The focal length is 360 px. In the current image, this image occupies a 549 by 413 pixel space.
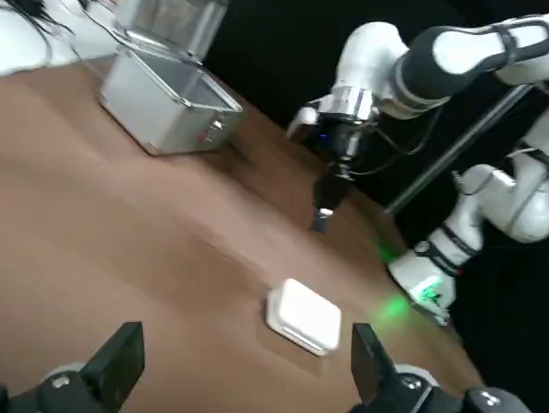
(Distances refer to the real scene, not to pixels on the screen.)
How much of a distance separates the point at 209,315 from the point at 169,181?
10.51 inches

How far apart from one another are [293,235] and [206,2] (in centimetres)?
53.8

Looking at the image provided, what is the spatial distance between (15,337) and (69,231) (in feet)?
0.46

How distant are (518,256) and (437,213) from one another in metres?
0.48

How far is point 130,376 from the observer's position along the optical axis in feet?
0.42

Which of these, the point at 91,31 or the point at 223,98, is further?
the point at 91,31

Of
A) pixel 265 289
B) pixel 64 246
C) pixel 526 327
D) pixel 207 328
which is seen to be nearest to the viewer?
pixel 64 246

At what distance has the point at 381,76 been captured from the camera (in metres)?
0.55

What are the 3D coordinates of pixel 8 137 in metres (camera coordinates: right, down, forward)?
(-0.334, -0.086, 0.439)

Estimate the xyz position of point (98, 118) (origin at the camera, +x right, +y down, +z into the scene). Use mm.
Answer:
(-306, -153, 613)

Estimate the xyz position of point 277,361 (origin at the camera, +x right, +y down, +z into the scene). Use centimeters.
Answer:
(0.4, 20.2, 45.9)

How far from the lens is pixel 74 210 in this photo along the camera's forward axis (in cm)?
42.3

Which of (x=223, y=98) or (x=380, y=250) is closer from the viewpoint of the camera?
(x=223, y=98)

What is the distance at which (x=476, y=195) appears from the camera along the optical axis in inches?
37.12

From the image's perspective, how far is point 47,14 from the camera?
0.80 meters

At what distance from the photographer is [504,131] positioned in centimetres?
144.0

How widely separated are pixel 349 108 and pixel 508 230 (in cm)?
63.2

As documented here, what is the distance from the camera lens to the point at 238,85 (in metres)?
1.47

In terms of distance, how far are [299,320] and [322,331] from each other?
0.04 metres

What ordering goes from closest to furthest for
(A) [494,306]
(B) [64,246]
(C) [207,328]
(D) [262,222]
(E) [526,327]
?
1. (B) [64,246]
2. (C) [207,328]
3. (D) [262,222]
4. (E) [526,327]
5. (A) [494,306]

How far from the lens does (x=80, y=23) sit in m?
0.89

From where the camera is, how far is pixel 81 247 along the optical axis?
38.9cm

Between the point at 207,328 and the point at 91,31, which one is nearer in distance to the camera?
the point at 207,328
